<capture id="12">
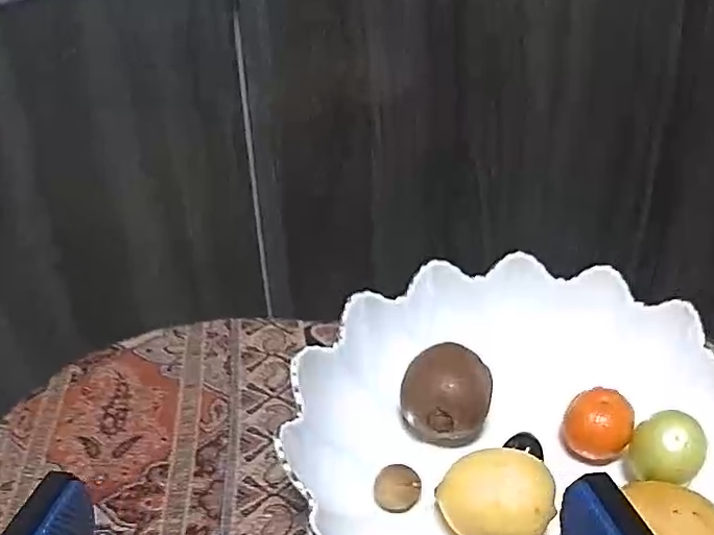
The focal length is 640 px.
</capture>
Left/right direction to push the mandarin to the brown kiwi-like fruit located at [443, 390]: left.
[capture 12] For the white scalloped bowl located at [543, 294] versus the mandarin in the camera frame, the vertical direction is up.
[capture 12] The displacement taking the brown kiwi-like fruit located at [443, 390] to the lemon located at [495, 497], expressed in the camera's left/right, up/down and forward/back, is 1.5 centimetres to the right, 4.5 centimetres down and 6.5 centimetres back.
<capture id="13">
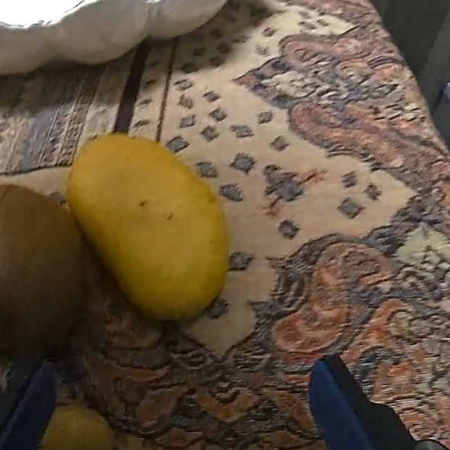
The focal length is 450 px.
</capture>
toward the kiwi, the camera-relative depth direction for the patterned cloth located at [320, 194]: closer
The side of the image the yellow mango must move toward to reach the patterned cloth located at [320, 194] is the right.
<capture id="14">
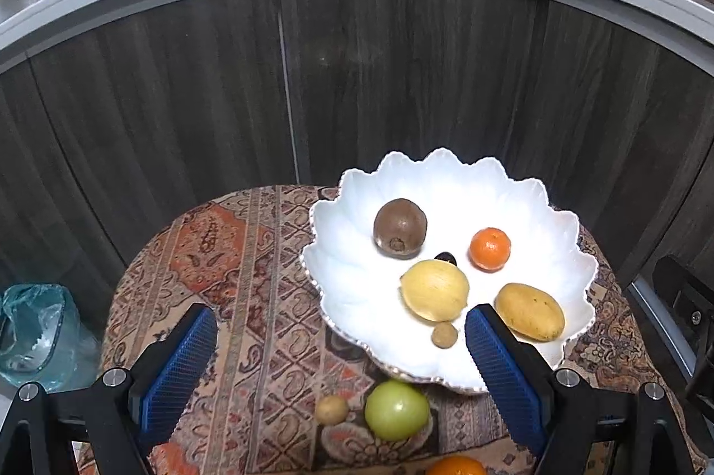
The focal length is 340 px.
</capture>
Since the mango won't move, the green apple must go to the right in the image to meet it.
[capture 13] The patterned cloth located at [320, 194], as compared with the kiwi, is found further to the right in the image.
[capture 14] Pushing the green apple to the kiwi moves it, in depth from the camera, farther
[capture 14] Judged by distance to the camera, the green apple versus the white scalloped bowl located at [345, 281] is closer.
